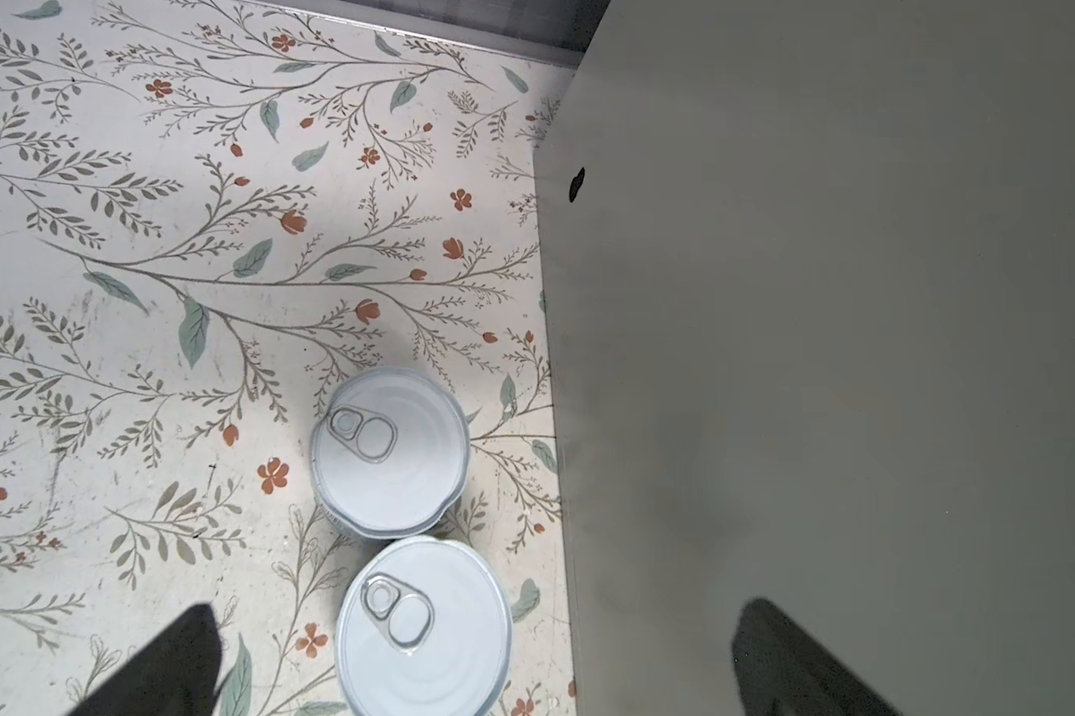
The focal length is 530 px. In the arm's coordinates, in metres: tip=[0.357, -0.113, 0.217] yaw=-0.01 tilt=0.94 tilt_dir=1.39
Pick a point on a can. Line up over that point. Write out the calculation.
Can: pixel (422, 621)
Going straight down, the gripper lands at: (392, 618)
Offset right in the image ≈ 0.013 m
Offset up in the image ≈ -0.001 m
Image right, in the arm's axes = (cos(yaw), sin(yaw)) = (cos(-0.01), sin(-0.01)) = (1.000, -0.010)
Image up, in the arm's axes = (-sin(yaw), cos(yaw)) = (0.010, 1.000)
Move = offset right × image right + offset up × image up = 0.013 × (1.000, -0.010) + (-0.001) × (0.010, 1.000) = (0.013, -0.001) m
Goal = tip + move = (0.357, -0.113) + (0.013, -0.001) = (0.370, -0.114) m
Length of the move = √(0.013² + (-0.001)²) = 0.013 m
Lined up before the move (within 0.02 m)? 0.013 < 0.02, so yes
